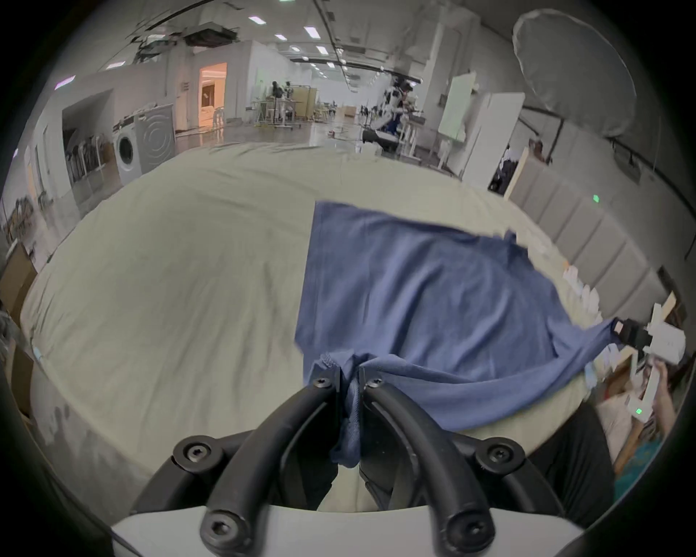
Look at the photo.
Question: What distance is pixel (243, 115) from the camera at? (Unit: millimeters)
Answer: 4371 millimeters

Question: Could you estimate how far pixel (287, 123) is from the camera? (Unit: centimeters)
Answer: 428.0 centimeters

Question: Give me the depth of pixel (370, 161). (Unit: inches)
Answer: 31.1 inches

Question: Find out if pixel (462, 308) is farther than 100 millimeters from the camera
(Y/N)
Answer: Y

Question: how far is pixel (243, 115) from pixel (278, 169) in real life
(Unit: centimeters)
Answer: 662.9 centimeters

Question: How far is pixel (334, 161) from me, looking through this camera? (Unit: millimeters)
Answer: 690 millimeters

